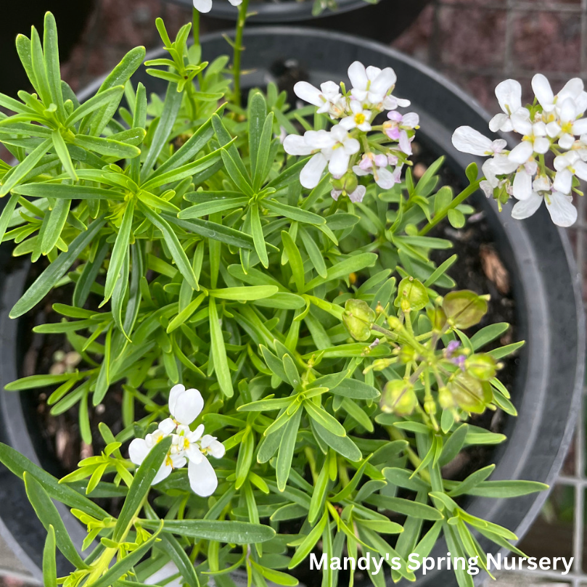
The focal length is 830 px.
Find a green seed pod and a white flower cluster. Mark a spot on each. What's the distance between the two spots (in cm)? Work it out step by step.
Green seed pod: at (464, 308), depth ~ 19.8 cm
White flower cluster: at (354, 132), depth ~ 20.1 cm
Difference across the image ~ 5.0 cm
Depth difference = 20.1 - 19.8 = 0.3 cm
Distance = sqrt(difference across the image**2 + depth difference**2) = sqrt(5.0**2 + 0.3**2) = 5.0 cm
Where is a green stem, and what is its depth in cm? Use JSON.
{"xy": [451, 207], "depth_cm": 23.0}
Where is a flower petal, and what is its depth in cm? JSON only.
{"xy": [471, 141], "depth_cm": 21.2}
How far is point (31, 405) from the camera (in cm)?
30.0
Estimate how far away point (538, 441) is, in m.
0.285
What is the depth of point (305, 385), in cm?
22.0
